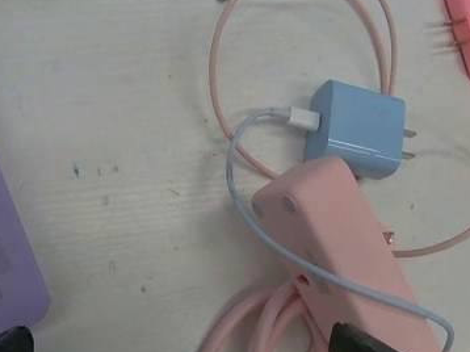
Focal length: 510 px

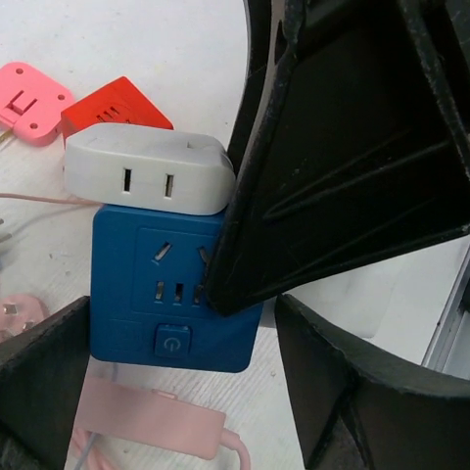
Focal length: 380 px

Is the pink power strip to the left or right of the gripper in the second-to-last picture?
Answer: right
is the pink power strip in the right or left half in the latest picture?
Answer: left
